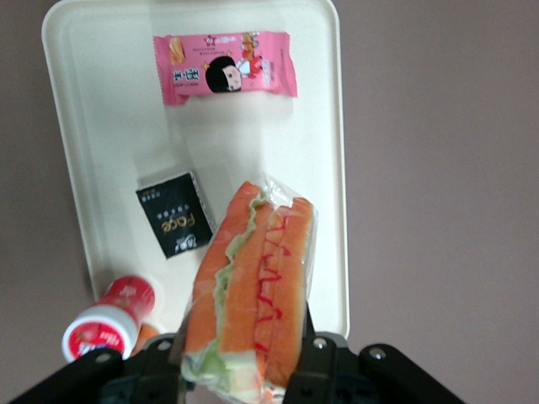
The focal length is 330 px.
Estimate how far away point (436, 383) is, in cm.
8.7
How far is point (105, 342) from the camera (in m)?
0.264
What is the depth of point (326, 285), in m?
0.358
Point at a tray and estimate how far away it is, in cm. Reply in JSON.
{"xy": [126, 142], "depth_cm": 31.3}
